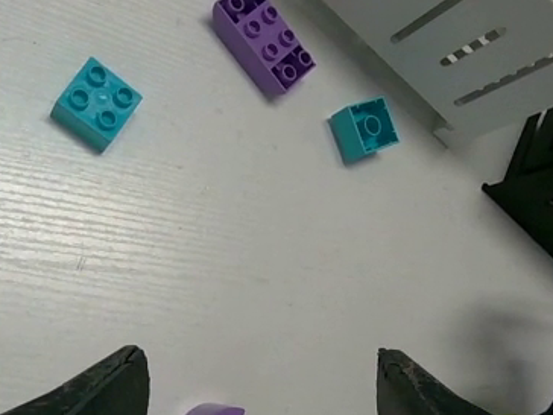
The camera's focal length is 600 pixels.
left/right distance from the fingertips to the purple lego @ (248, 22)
left 1.5 centimetres
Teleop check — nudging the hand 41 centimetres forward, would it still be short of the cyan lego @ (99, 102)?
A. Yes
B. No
B. No
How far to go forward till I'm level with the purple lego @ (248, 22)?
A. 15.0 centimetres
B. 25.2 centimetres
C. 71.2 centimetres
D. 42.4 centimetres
B. 25.2 centimetres
